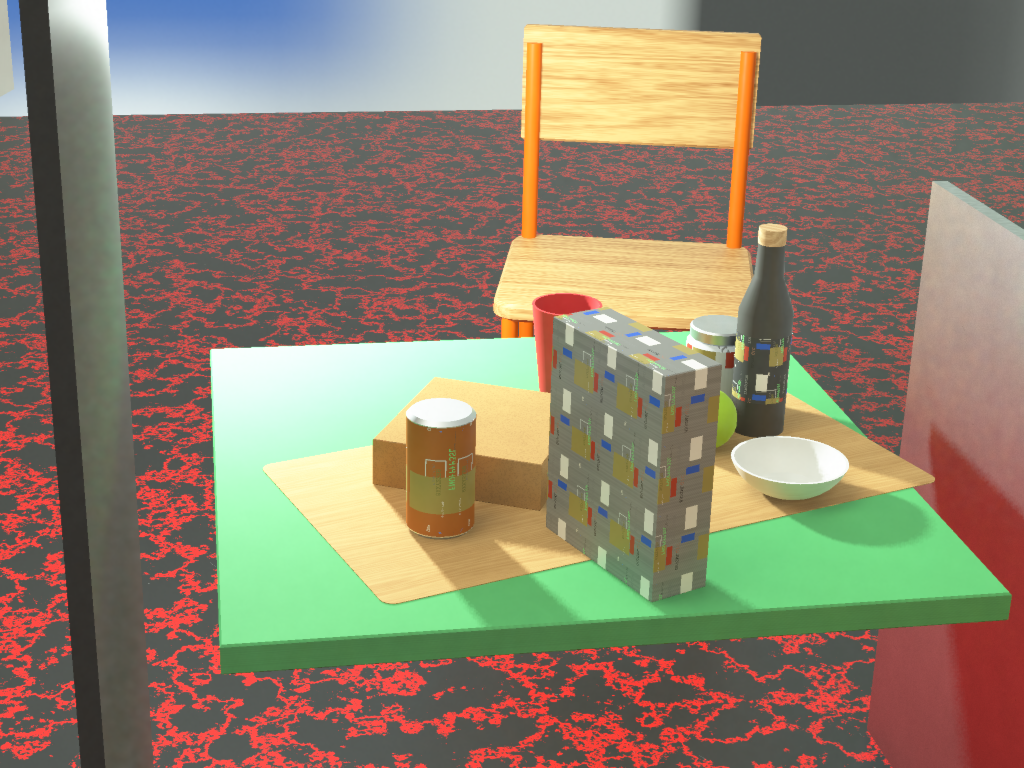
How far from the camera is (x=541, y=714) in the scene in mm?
2495

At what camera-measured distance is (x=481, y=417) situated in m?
1.77

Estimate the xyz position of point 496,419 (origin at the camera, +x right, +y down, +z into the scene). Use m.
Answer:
(-0.016, 0.037, 1.763)

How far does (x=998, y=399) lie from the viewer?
2018mm

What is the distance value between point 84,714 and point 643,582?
49.5cm

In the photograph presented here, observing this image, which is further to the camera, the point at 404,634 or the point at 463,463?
the point at 463,463

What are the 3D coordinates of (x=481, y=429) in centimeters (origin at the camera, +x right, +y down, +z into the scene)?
(-3.1, 4.7, 173.8)

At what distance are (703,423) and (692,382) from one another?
44 millimetres

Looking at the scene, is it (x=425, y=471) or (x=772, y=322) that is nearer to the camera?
(x=425, y=471)

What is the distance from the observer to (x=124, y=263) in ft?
14.57

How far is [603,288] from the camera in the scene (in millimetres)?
2889

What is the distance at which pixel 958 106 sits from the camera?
6510 millimetres

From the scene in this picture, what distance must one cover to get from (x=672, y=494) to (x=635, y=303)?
1359mm

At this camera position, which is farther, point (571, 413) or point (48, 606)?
point (48, 606)

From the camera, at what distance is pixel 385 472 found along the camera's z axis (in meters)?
1.72

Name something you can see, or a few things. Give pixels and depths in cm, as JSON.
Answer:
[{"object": "can", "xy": [440, 468], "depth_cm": 158.5}, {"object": "bottle", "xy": [764, 341], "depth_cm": 182.2}]

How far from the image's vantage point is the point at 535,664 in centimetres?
262.5

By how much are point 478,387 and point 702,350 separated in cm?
25.7
